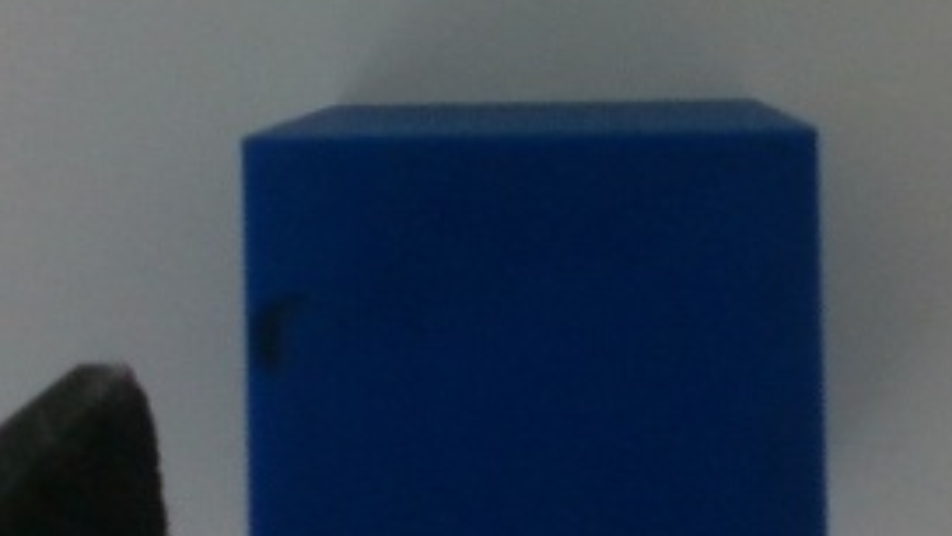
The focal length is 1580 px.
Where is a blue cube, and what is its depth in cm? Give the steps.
Position in the image: (537, 264)
Opposite edges: (251, 404), (822, 392)
Size in pixels = √((822 − 251)² + (404 − 392)²) = 571 px
Real size ≈ 4.8 cm
Distance from the camera = focal length × real size ÷ size in pixels = 1580 × 4.8 ÷ 571 = 13.3 cm
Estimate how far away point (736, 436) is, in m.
0.13
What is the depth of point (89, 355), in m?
0.18
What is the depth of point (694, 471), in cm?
13.4
